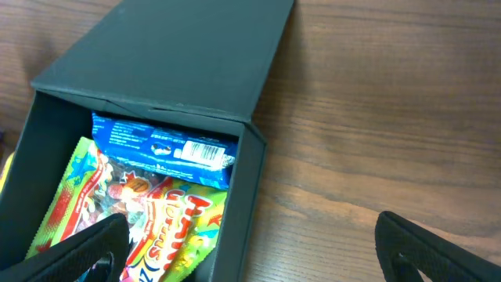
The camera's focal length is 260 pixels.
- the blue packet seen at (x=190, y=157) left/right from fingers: 4.8cm left
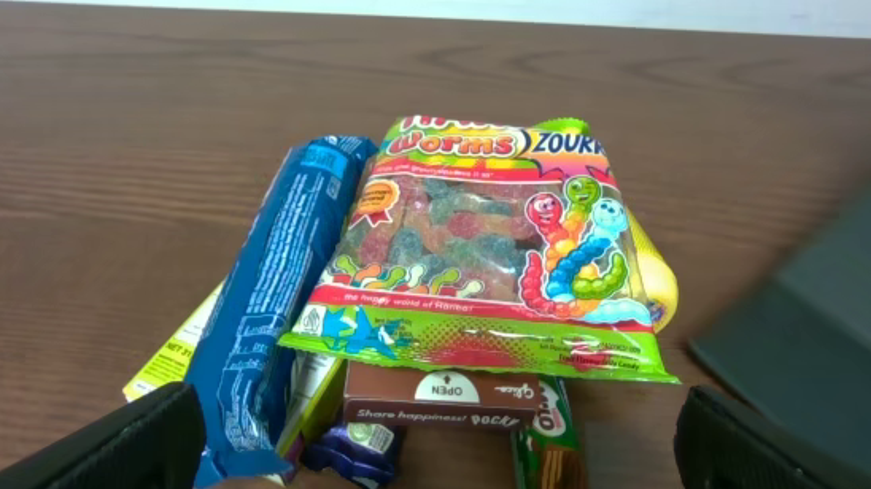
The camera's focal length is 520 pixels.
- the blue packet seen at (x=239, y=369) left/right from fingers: 7.0cm left
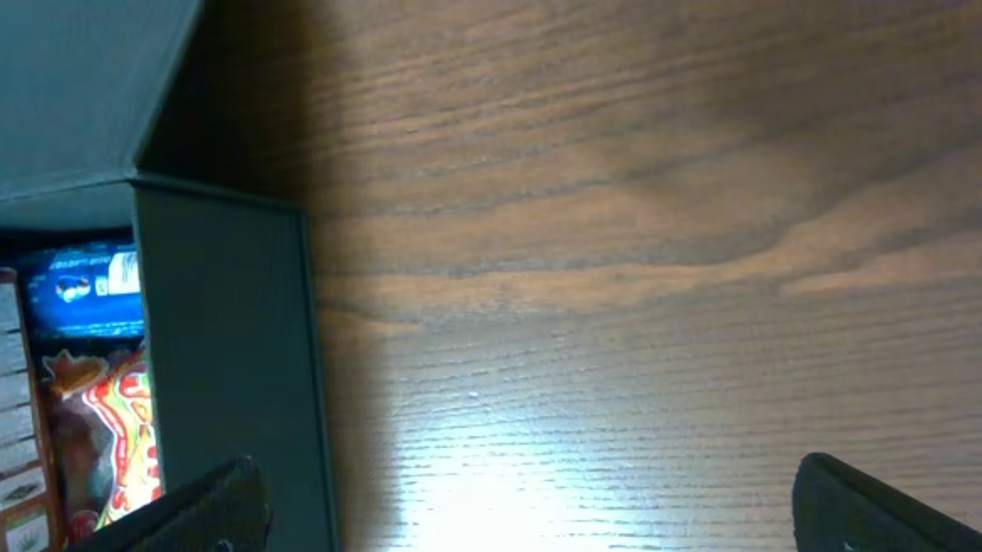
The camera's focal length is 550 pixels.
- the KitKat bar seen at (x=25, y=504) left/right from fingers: 20.5cm left
